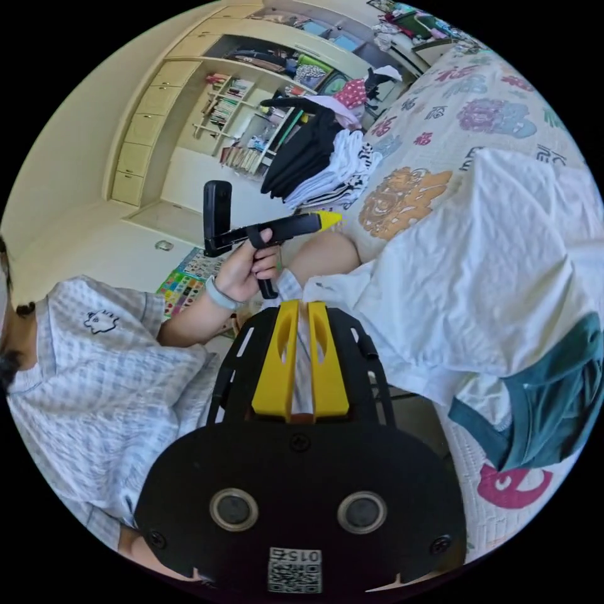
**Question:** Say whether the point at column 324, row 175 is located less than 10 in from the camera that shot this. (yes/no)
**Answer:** No.

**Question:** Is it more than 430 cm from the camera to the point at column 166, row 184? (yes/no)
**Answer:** No.

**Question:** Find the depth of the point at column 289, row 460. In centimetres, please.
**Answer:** Approximately 4 cm.

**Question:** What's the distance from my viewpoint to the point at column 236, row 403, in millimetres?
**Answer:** Approximately 60 mm.

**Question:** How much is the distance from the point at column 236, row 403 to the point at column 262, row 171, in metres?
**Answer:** Approximately 2.47 m.

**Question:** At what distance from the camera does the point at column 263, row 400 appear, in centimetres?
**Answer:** Approximately 6 cm.

